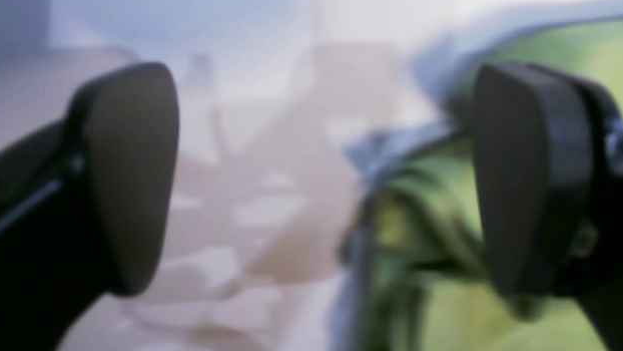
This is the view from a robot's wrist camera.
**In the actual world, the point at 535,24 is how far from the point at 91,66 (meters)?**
0.126

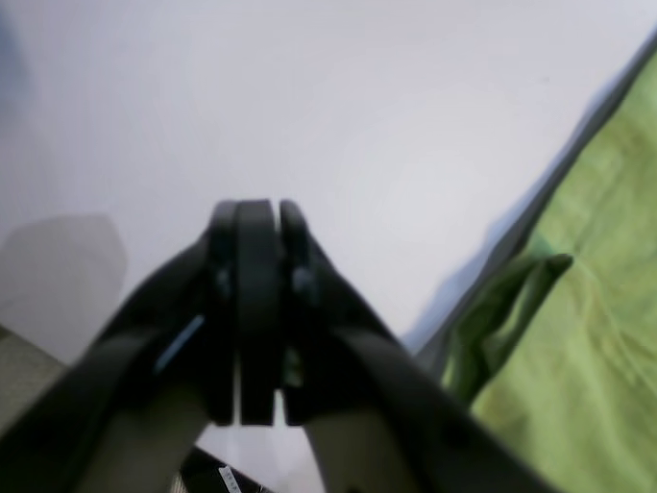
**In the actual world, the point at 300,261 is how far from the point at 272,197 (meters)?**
0.103

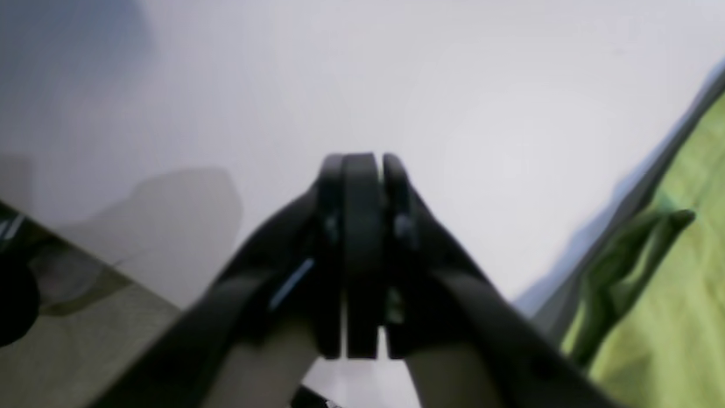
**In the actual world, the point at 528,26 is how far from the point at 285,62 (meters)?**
0.104

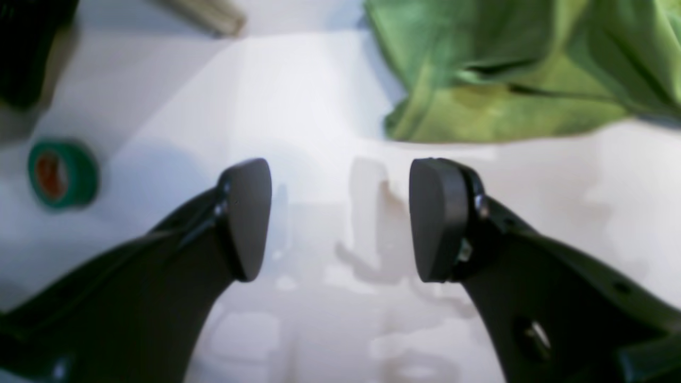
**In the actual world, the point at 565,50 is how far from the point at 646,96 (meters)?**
0.044

